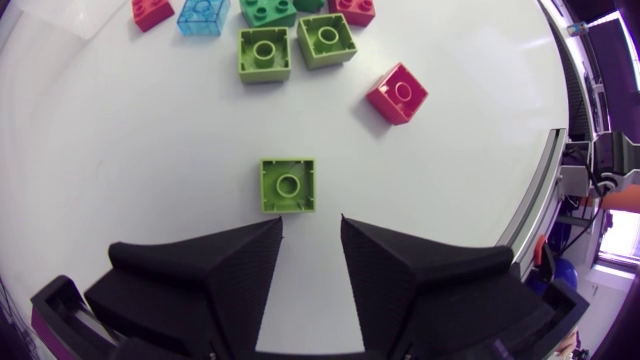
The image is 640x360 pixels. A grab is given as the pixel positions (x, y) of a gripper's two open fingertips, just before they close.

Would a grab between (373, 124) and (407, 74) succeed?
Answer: Yes

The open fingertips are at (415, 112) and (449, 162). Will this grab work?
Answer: No

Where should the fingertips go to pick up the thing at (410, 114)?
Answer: [[367, 70], [415, 122]]

